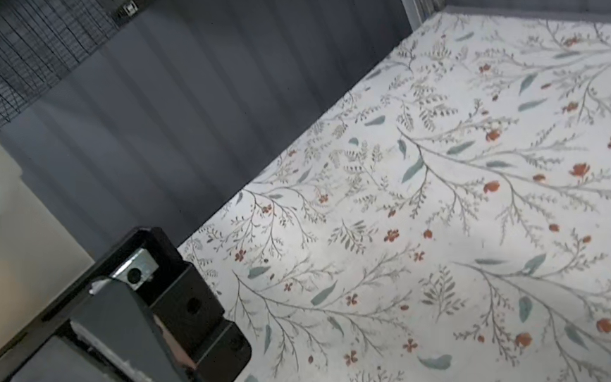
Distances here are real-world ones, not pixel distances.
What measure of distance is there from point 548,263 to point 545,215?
0.171 feet

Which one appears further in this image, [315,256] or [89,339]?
[315,256]

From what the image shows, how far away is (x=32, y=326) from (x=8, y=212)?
40 mm

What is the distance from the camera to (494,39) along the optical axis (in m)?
0.654

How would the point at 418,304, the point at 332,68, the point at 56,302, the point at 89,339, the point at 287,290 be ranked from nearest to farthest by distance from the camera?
the point at 89,339
the point at 56,302
the point at 418,304
the point at 287,290
the point at 332,68

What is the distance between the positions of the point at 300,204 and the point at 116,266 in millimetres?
442

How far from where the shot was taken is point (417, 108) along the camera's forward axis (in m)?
0.633

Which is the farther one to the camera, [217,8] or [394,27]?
[394,27]

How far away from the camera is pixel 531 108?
1.730 ft

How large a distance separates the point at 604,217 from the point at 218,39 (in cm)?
53.7

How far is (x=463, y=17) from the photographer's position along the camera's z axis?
737 mm

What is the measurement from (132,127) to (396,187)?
0.386 m

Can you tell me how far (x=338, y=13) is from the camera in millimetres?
794

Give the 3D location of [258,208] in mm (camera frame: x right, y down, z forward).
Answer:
(-67, 28, 661)

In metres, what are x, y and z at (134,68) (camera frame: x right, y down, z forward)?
(-0.236, -0.151, 0.673)

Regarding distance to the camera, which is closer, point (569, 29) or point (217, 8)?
point (569, 29)

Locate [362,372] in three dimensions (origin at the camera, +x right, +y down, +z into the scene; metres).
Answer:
(0.049, 0.149, 0.396)

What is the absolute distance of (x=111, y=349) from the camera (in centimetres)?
13.3

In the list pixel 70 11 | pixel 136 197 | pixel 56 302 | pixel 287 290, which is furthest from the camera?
pixel 136 197

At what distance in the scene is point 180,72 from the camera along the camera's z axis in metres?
0.702

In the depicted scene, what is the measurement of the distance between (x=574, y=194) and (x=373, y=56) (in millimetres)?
488

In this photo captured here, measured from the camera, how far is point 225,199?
78.8 centimetres

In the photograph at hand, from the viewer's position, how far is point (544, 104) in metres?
0.520
